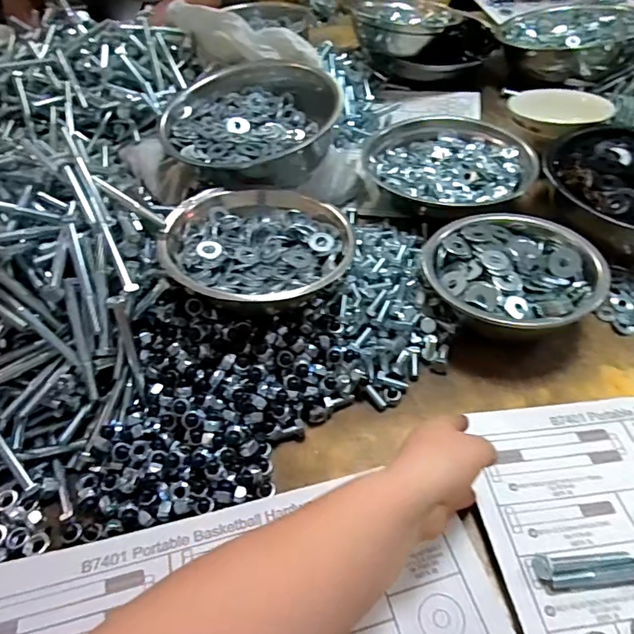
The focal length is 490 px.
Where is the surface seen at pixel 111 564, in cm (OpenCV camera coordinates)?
(-15.3, 18.5, 36.7)

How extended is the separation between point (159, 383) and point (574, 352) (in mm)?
413

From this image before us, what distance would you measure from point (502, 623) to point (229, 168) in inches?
19.25

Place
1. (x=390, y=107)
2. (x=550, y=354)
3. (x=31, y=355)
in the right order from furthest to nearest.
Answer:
(x=390, y=107) → (x=550, y=354) → (x=31, y=355)

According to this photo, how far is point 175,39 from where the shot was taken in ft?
2.444

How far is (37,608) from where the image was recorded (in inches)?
13.59

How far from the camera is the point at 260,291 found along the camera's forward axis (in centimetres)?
44.8

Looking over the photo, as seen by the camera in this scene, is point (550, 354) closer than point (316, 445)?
No

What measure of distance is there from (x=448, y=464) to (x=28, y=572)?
1.037 feet

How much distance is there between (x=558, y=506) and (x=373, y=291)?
252 millimetres

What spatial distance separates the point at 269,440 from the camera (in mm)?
435

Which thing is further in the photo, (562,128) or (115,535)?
(562,128)

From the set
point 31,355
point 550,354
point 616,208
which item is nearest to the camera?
point 31,355

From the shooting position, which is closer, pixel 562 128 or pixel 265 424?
pixel 265 424

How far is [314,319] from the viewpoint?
1.581 ft

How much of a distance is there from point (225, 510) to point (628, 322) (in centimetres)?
45.5

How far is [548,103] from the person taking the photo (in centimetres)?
74.4

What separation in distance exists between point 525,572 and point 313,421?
20.3 cm

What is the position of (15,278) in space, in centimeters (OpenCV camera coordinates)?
(-26.3, -3.4, 42.9)

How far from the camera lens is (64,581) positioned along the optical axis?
356mm

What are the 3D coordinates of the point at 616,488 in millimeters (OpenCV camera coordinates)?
(246, 141, 404)

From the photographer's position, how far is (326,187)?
0.639 metres

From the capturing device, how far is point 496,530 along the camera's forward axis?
0.375 m
